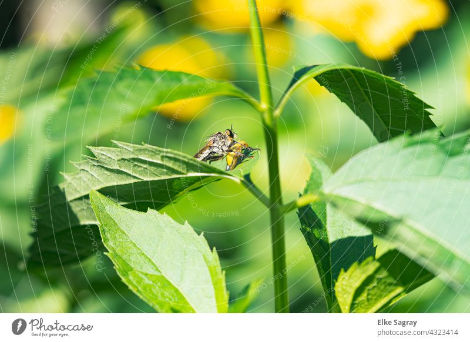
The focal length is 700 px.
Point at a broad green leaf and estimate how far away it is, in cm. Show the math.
Location: (121, 185)
Edge pixels: (34, 233), (257, 152)
Apparent size = √((257 - 34)² + (233 - 152)²) = 237 px
Actual size ≈ 7.4 cm
Depth = focal length × actual size / apparent size = 700 × 7.4 / 237 = 21.9 cm
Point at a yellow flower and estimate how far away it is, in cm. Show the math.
Location: (185, 63)
Edge pixels: (181, 38), (188, 120)
Apparent size = √((188 - 181)² + (120 - 38)²) = 82 px
Actual size ≈ 4.7 cm
Depth = focal length × actual size / apparent size = 700 × 4.7 / 82 = 40.1 cm
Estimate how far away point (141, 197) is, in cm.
22.1
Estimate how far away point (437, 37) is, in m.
0.462
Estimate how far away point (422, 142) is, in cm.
20.9
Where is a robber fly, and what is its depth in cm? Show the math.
Location: (218, 146)
Edge pixels: (196, 158), (234, 136)
Apparent size = √((234 - 196)² + (158 - 136)²) = 44 px
Actual size ≈ 1.5 cm
Depth = focal length × actual size / apparent size = 700 × 1.5 / 44 = 23.9 cm
